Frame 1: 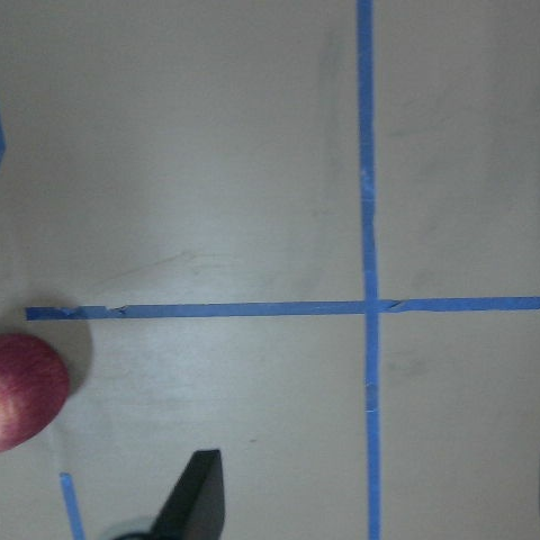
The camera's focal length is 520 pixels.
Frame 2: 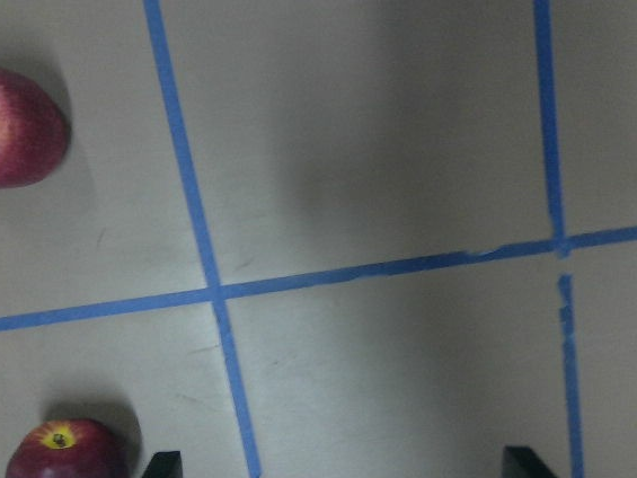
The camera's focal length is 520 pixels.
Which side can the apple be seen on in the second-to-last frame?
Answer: Left.
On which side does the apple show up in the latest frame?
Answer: Left.
